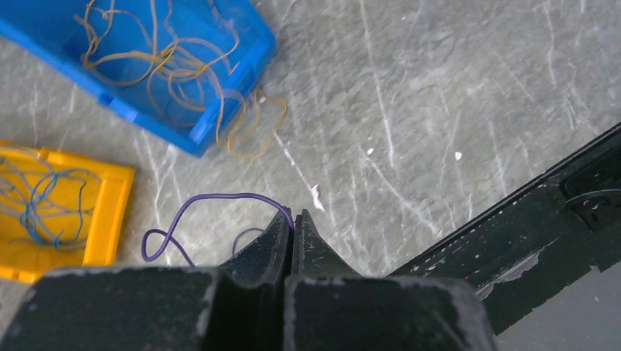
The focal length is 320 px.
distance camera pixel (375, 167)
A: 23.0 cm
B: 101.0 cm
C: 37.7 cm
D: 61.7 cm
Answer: C
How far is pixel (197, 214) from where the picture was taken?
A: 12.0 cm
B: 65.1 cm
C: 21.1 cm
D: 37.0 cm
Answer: D
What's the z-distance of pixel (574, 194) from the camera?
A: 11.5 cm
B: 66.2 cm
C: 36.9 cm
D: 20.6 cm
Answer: C
